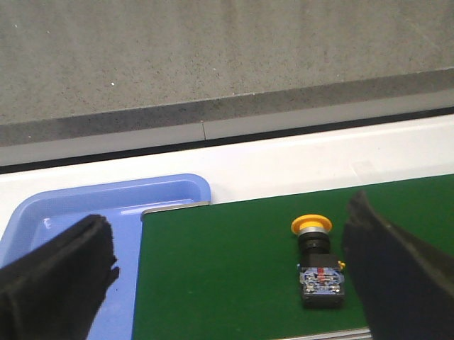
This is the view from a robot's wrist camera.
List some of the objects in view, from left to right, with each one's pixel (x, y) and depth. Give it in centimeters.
blue plastic tray: [41, 217]; 47.8 cm
dark green board: [225, 270]; 34.0 cm
black device with yellow suction cup: [321, 280]; 30.0 cm

